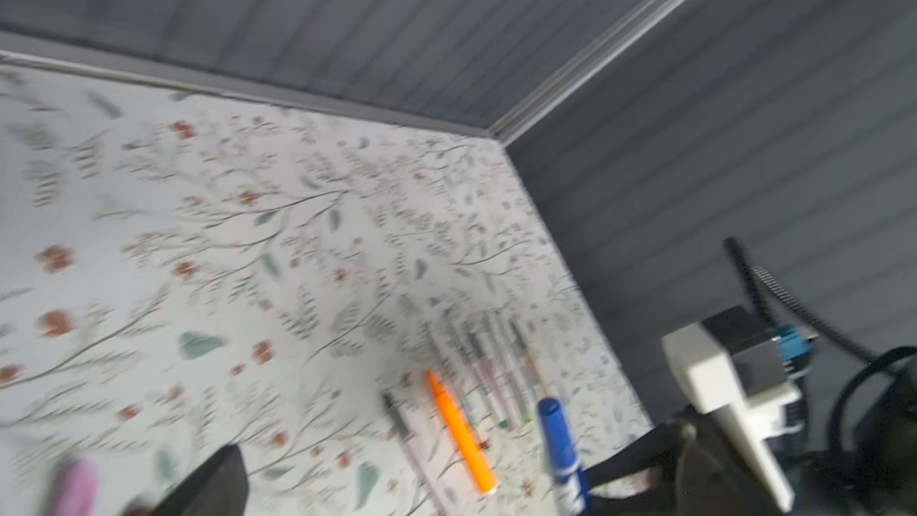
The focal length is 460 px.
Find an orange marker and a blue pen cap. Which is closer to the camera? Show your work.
Orange marker: pixel (461, 433), depth ~ 44.3 cm
Blue pen cap: pixel (562, 450), depth ~ 24.5 cm
Comparison: 24.5 < 44.3
Answer: blue pen cap
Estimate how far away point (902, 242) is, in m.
0.64
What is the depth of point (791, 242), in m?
0.71
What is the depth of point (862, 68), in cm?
65.6
